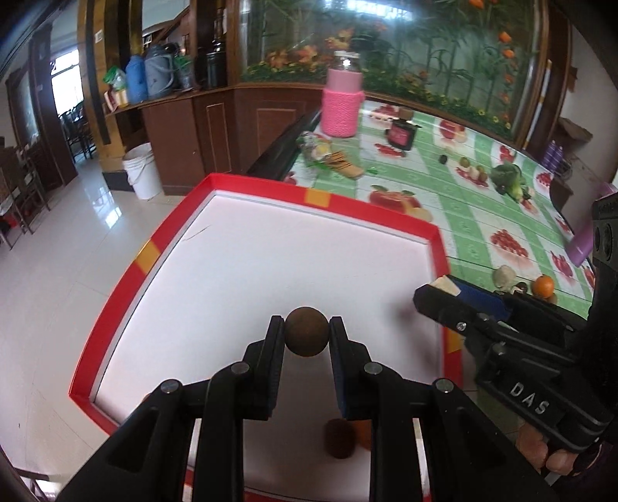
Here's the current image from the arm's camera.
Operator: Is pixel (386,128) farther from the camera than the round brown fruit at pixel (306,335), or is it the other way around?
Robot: pixel (386,128)
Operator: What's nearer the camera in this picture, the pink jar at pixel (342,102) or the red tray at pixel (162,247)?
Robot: red tray
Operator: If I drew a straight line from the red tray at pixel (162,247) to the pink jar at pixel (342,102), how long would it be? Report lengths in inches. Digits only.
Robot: 15.6
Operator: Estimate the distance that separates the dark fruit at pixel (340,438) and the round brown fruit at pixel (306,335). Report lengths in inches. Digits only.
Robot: 3.2
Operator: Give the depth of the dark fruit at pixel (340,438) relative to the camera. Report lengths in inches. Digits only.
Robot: 4.6
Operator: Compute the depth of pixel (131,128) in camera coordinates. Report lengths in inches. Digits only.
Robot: 49.5
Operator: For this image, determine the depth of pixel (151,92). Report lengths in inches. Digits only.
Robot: 35.5
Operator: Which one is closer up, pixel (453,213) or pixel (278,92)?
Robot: pixel (453,213)
